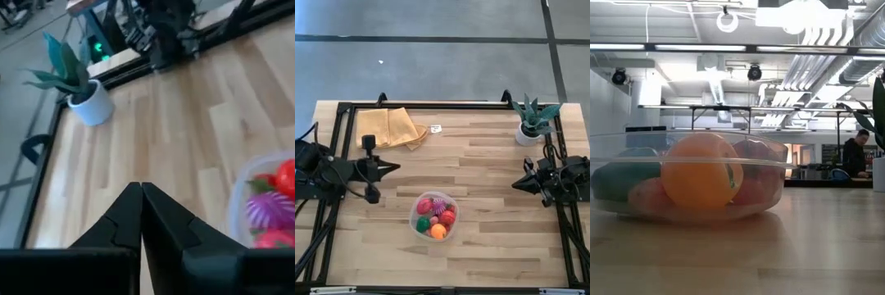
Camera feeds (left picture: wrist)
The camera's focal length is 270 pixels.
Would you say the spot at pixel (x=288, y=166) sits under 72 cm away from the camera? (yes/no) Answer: Yes
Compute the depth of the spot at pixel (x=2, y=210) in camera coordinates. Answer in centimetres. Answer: 200.6 cm
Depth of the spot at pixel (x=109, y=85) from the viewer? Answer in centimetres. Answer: 74.9 cm
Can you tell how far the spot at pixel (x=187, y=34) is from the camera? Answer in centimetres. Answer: 65.1 cm
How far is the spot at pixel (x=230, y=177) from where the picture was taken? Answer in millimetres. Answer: 434 mm
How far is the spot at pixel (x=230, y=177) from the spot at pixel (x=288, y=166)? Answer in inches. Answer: 3.8 in
